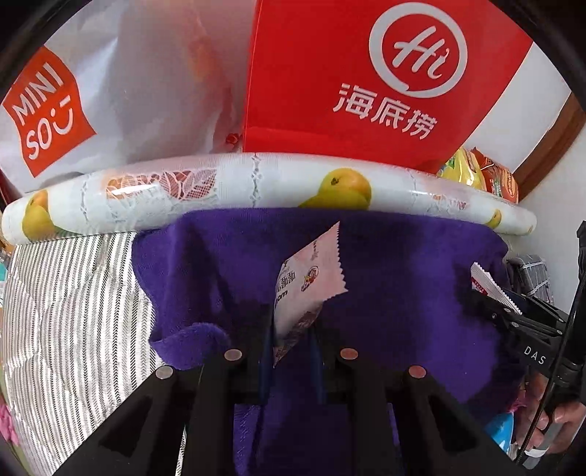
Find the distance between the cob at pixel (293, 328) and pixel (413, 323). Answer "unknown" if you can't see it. unknown
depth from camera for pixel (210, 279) 127 mm
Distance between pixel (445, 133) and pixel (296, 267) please 197 mm
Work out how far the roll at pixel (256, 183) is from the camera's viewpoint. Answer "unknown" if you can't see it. 128 mm
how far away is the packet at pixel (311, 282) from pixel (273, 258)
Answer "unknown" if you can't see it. 71 mm
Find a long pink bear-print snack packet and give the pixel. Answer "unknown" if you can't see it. unknown
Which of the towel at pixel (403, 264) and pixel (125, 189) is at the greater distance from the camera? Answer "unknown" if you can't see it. the towel at pixel (403, 264)
